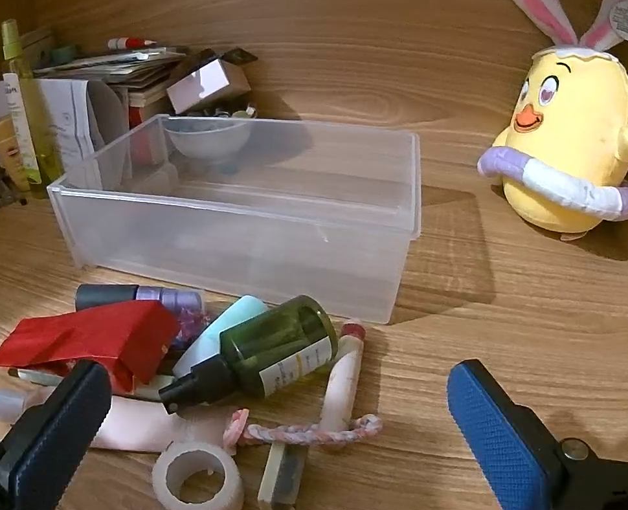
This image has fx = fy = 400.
larger camera distance the point at (341, 244) or the point at (72, 70) = The point at (72, 70)
the point at (369, 395) distance from viewpoint = 209 millimeters
camera-to-point at (574, 367) distance = 215 millimeters
the point at (493, 114)-the point at (575, 188) closer to camera = The point at (575, 188)
sensor-to-point at (70, 98) distance = 328 millimeters
